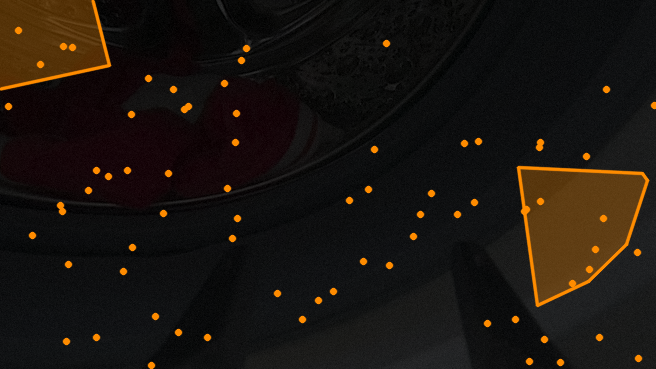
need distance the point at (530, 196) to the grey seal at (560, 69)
0.036 meters
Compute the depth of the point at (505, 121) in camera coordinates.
0.140 meters
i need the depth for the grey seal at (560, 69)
0.128 meters
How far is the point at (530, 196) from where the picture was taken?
0.141 meters
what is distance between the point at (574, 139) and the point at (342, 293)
0.085 meters
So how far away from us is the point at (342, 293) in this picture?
0.165 meters
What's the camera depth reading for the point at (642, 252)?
0.178 meters
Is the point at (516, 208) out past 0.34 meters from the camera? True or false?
false
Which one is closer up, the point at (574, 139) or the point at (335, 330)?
the point at (574, 139)
